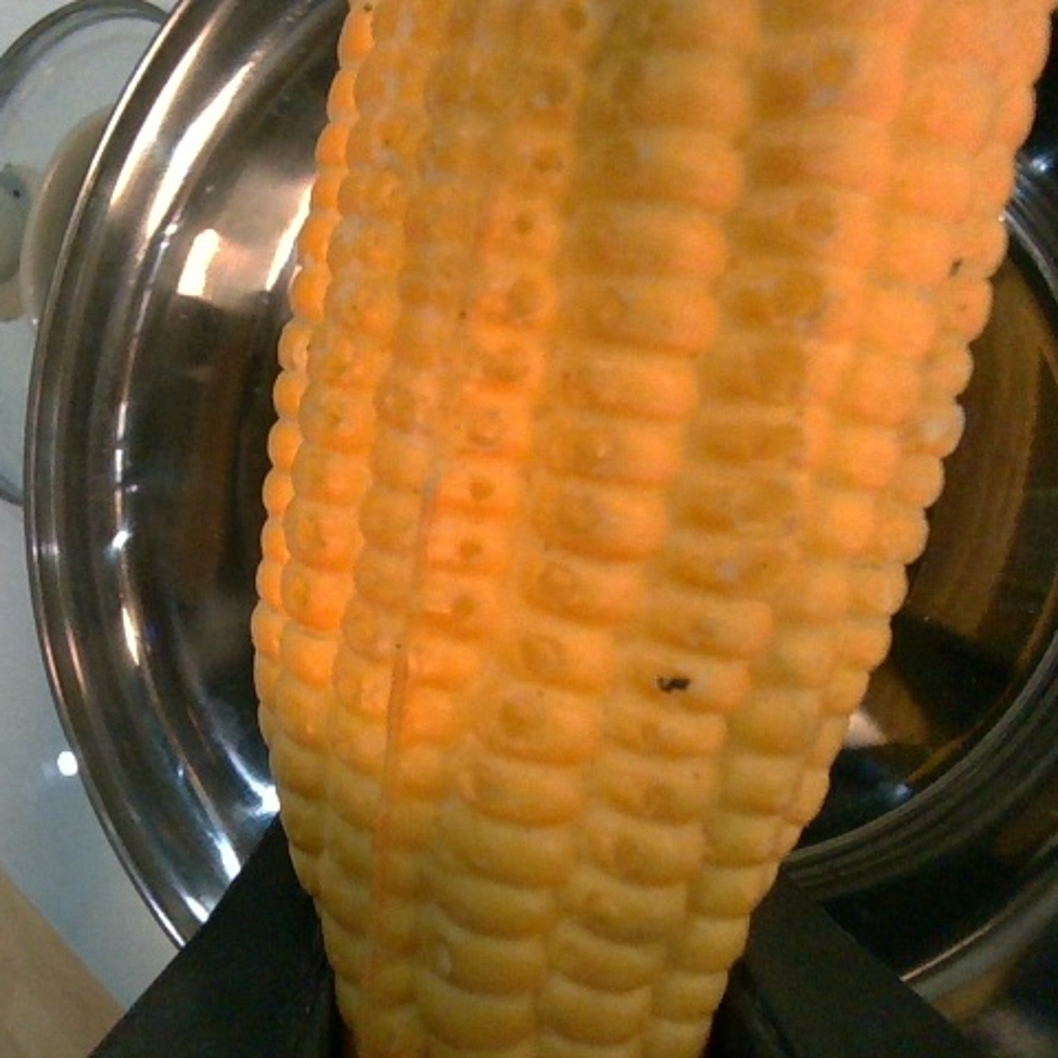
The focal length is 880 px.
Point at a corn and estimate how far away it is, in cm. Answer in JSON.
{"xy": [640, 298], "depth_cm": 5.6}
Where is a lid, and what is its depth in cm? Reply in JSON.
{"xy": [36, 115], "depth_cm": 41.6}
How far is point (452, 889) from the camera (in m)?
0.06
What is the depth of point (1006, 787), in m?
0.17
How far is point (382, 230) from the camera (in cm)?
6.4
